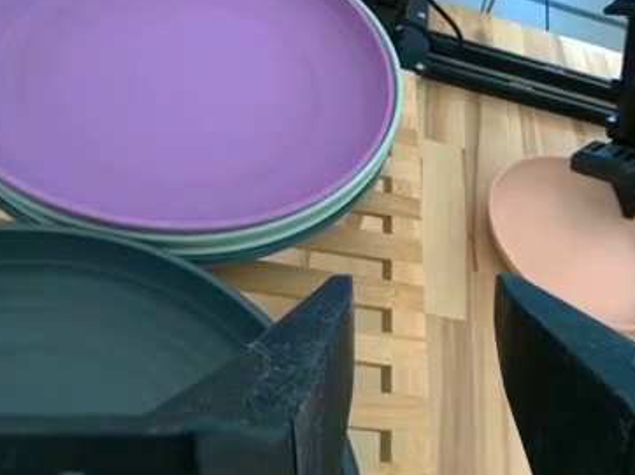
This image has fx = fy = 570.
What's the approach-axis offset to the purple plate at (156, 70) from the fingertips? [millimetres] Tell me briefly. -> 174 mm.
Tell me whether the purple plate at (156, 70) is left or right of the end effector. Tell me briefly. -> left
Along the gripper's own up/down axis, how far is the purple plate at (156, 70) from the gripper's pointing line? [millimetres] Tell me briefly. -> 17 mm up in the wrist view.
